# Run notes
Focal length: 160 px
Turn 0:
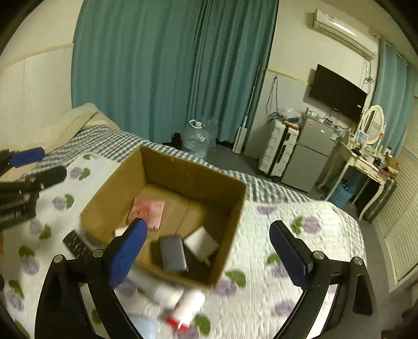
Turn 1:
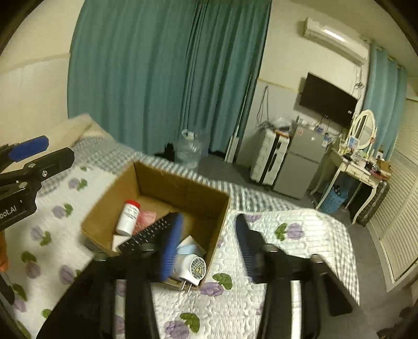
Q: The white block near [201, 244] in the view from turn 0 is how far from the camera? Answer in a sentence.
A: It's 27.0 centimeters away.
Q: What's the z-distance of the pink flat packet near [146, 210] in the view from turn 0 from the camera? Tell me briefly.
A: Around 31.0 centimeters.
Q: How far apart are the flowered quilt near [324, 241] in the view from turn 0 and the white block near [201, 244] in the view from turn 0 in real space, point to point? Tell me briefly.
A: Roughly 26.3 centimeters in a straight line.
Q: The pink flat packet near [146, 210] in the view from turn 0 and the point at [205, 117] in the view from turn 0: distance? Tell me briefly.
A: Looks like 202.2 centimeters.
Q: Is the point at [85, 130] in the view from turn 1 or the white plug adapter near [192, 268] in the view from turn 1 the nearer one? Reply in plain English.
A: Looks like the white plug adapter near [192, 268] in the view from turn 1.
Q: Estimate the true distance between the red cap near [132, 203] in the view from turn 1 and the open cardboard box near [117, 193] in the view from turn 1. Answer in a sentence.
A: It comes to 4.4 centimeters.
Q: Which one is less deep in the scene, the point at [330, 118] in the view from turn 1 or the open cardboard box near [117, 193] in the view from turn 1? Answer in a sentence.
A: I'd say the open cardboard box near [117, 193] in the view from turn 1.
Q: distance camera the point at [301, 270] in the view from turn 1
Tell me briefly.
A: Looks like 5.8 centimeters.
